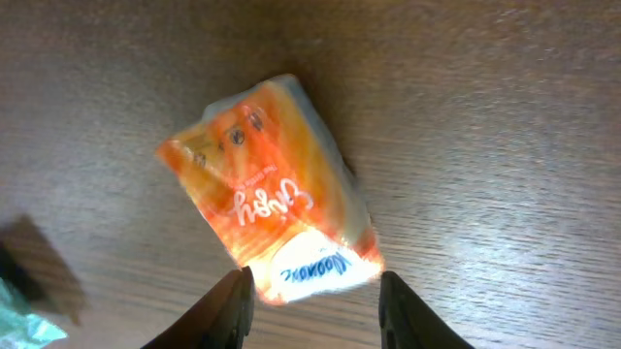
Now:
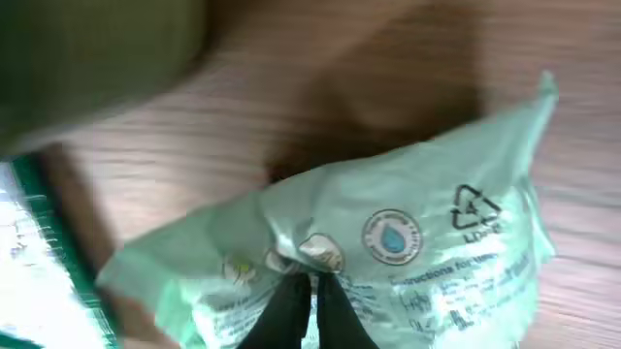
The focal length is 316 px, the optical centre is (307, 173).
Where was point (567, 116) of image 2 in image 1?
[49, 236]
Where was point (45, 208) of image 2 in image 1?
out of view
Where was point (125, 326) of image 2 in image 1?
out of view
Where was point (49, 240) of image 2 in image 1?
out of view
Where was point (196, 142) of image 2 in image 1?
out of view
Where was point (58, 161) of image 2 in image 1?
out of view
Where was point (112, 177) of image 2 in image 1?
out of view
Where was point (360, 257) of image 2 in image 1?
out of view
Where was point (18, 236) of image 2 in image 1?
out of view
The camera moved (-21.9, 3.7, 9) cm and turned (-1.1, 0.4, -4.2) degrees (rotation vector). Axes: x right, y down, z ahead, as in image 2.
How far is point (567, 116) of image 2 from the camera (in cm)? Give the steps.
In image 1: (49, 236)
Lens distortion: small
Without the rotation = (49, 236) rotated by (1.1, -0.4, 4.2) degrees = (42, 211)
Parallax in x = 42 - 567 = -525 px
Pixels from centre = 42 - 307 = -265 px
Depth = (focal length * move right - pixels from centre * move ahead) / parallax = (316 * (-21.9) - (-265) * 9) / (-525) = (-6920.4 - (-2385)) / (-525) = -4535.4 / (-525) = 8.6 cm
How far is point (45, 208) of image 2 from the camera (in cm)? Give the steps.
In image 1: out of view, so can't triangulate
Estimated depth ≈ 12.1 cm
